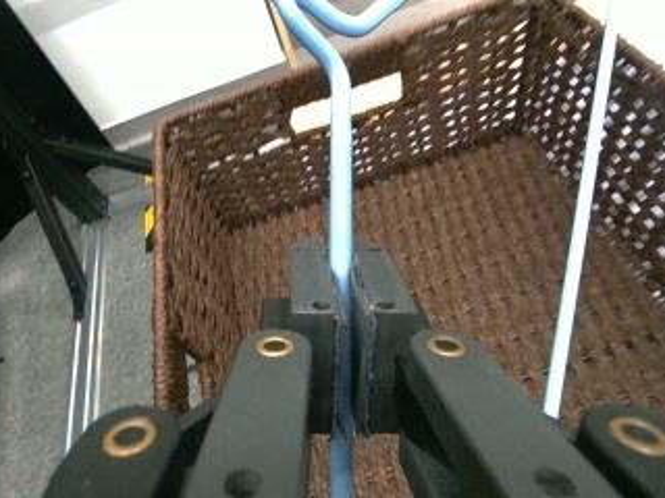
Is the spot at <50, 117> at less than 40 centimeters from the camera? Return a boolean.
False
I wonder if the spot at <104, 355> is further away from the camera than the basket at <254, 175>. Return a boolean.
True
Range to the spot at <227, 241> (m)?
Around 0.361 meters
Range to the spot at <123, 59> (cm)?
Around 119.9 centimeters
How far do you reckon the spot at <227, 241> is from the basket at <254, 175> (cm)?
Around 6.1 centimeters
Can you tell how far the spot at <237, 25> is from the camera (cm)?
Around 123.4 centimeters
